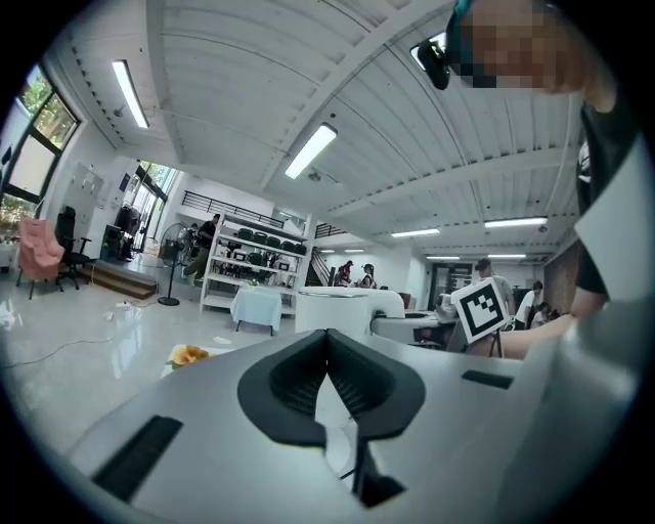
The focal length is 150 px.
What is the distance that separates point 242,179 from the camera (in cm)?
291.9

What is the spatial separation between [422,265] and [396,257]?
0.96 meters

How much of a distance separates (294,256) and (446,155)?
322.7 centimetres

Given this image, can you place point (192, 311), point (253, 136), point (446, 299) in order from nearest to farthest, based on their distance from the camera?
point (446, 299), point (253, 136), point (192, 311)

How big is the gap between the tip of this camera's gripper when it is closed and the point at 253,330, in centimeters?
258.6

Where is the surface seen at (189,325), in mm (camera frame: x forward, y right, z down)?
(1624, -1881, 946)

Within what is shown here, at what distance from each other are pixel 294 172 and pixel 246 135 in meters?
0.95

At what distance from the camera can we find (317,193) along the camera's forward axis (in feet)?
10.77

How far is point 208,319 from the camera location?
200.2 cm

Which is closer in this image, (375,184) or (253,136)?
(253,136)

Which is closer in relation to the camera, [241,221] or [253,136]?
[253,136]

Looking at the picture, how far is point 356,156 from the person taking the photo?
1984mm

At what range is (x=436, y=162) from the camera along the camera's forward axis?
1.65m

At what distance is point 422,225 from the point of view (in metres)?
3.59

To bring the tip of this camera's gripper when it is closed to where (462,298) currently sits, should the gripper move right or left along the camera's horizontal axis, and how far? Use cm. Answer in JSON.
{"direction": "right", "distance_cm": 16.8}

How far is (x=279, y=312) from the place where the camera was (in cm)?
214.4

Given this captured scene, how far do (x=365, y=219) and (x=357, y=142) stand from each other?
8.110 feet

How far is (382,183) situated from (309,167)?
4.262ft

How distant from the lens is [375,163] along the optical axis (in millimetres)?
2039

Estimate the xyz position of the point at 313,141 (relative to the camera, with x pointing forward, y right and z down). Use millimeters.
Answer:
(1465, -132, -1285)

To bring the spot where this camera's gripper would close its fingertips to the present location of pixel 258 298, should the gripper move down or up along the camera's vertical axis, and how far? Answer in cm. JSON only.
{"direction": "down", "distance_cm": 52.7}

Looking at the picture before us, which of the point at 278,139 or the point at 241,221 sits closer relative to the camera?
the point at 278,139

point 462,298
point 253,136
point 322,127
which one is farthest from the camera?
point 253,136

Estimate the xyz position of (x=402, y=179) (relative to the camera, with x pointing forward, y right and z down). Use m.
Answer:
(2.227, 1.267, -1.291)

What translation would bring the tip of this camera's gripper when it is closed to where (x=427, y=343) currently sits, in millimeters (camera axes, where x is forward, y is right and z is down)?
(63, 131, 64)

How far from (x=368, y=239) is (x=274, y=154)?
348.3cm

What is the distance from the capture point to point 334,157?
6.879 feet
